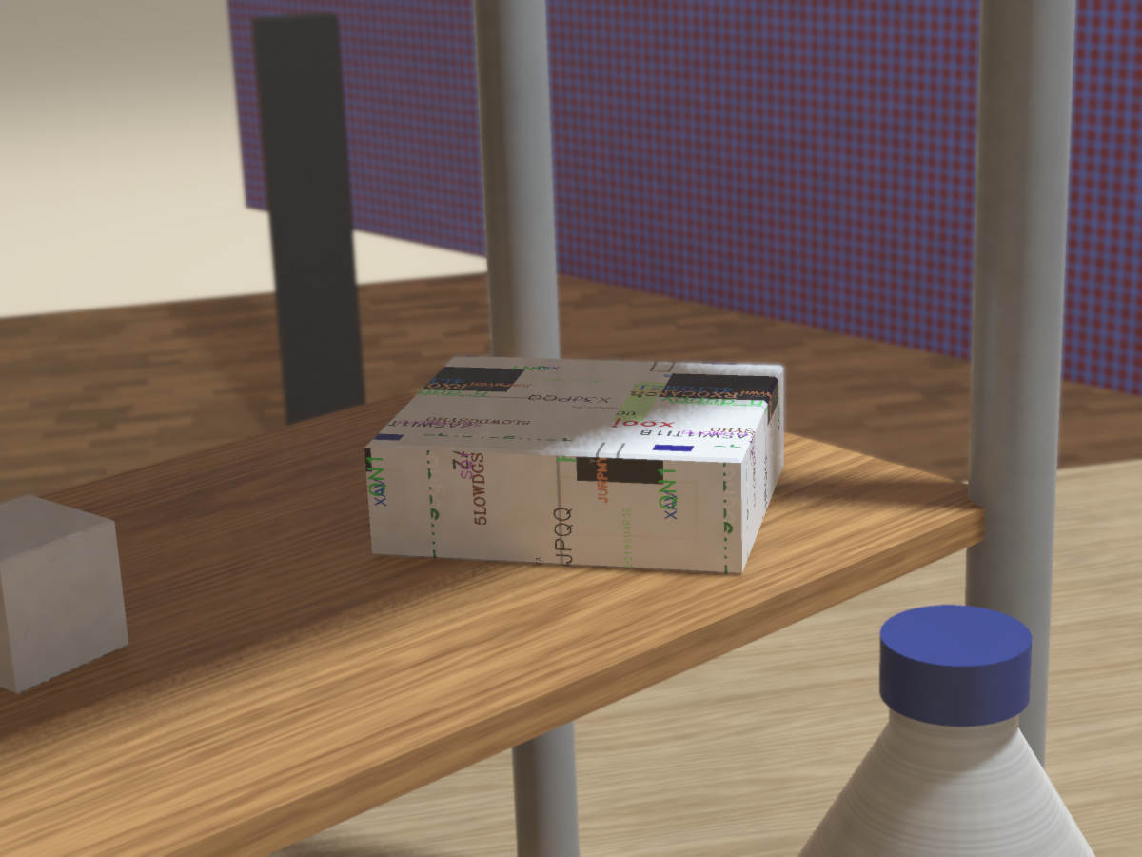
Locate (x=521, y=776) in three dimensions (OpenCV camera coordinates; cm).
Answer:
(-1.6, 11.5, 67.1)

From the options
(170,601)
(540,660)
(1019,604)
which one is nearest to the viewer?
(540,660)

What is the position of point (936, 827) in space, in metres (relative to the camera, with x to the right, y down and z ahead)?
(0.072, 0.079, 0.400)

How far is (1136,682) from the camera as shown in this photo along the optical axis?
2.726 feet

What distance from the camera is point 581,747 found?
795 mm

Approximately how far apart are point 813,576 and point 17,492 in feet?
11.116

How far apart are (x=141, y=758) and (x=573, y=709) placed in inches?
3.41

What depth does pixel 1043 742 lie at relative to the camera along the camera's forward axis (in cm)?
51.7

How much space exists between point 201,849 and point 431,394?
174 millimetres

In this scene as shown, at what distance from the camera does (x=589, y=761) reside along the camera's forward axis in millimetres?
783

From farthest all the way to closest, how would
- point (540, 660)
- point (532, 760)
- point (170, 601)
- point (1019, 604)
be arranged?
1. point (532, 760)
2. point (1019, 604)
3. point (170, 601)
4. point (540, 660)

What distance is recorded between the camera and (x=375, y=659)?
425 mm

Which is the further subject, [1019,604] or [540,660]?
[1019,604]

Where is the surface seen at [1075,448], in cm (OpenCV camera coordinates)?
(91.7, 3.7, 368.9)

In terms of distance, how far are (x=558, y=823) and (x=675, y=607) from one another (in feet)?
0.815

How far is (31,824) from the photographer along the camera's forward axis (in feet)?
1.193

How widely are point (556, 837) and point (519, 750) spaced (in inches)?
1.30

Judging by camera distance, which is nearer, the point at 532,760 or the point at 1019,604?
the point at 1019,604

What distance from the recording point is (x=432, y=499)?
1.548 ft

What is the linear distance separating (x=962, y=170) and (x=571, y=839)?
3.607 m

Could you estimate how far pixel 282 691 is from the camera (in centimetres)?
41.2

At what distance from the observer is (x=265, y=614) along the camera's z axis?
45.0cm
